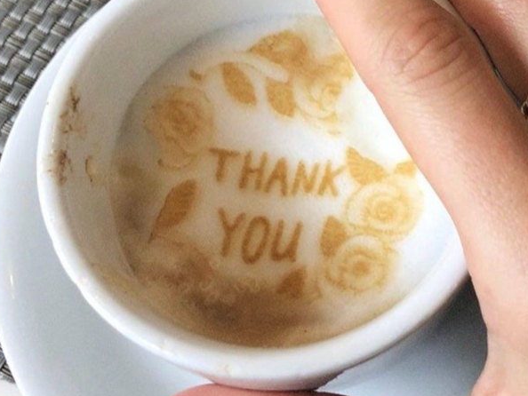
For this image, determine the depth of the white ceramic dish seen at <132, 384>. I need it in mm.
309
Report the depth value at the white coffee cup. I need it in mm.
307
